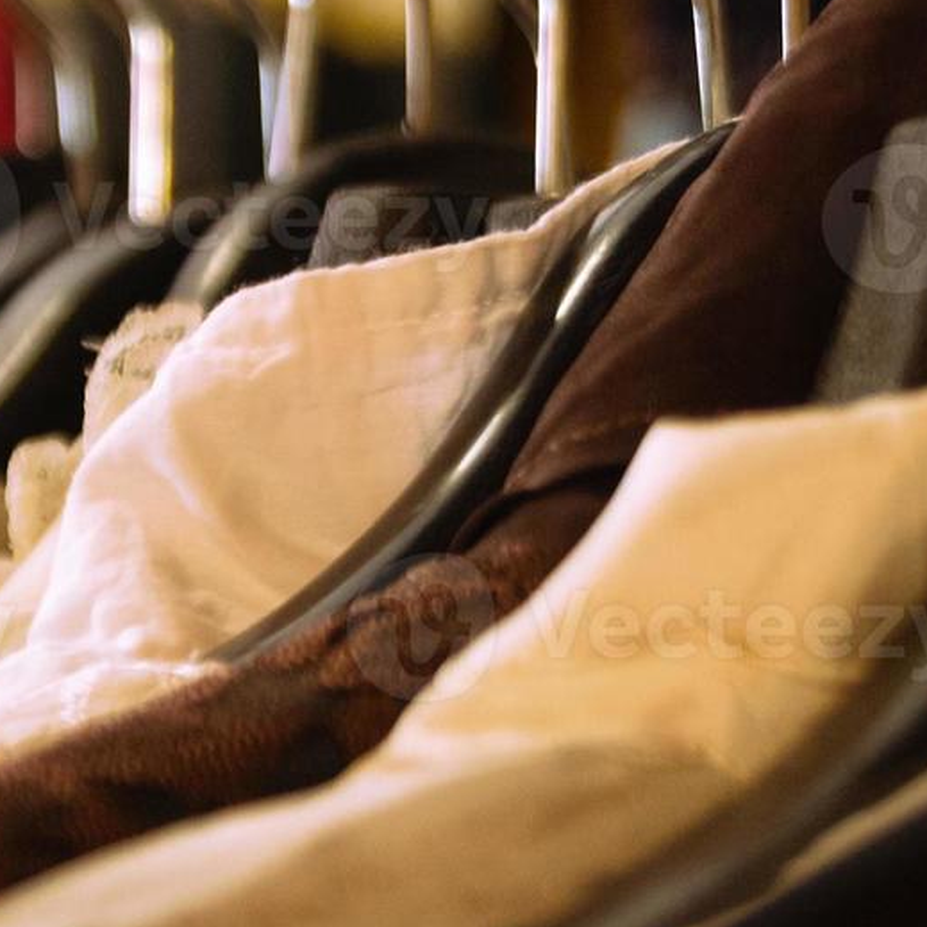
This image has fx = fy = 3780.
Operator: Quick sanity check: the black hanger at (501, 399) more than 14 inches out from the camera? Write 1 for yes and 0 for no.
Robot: 1
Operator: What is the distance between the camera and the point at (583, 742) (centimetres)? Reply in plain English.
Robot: The distance from the camera to the point at (583, 742) is 45.1 centimetres.
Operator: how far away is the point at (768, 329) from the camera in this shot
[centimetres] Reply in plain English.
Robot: The range from the camera to the point at (768, 329) is 50.2 centimetres.
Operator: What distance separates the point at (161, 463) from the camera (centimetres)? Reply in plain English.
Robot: The point at (161, 463) sits 54.3 centimetres from the camera.
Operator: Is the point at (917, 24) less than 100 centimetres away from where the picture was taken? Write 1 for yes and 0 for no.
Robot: 1
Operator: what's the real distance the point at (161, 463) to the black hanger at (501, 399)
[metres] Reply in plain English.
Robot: The straight-line distance between the point at (161, 463) and the black hanger at (501, 399) is 0.051 metres.
